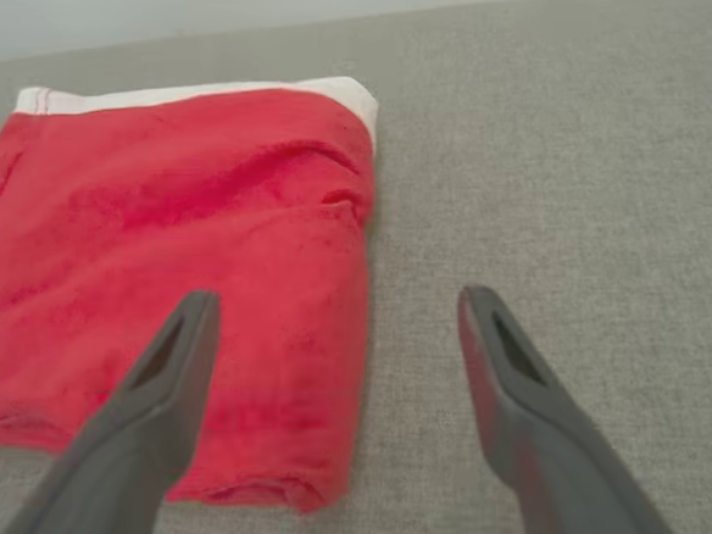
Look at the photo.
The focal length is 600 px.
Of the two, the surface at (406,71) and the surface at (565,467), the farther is the surface at (406,71).
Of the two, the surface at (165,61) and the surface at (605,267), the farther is the surface at (165,61).
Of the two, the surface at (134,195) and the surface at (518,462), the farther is the surface at (134,195).
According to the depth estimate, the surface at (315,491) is 0.157 meters from the camera.
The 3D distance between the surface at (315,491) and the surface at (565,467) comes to 0.099 meters.
